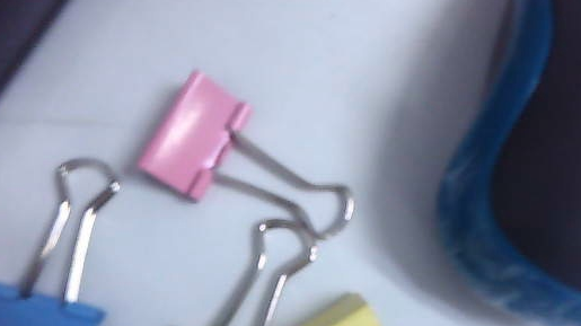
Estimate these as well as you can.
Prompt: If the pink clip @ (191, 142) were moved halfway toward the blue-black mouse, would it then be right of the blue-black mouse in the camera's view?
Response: no

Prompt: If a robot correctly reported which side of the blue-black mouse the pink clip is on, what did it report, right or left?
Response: left

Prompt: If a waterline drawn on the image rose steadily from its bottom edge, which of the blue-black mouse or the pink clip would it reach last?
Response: the pink clip

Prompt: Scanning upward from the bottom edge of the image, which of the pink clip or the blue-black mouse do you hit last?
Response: the pink clip

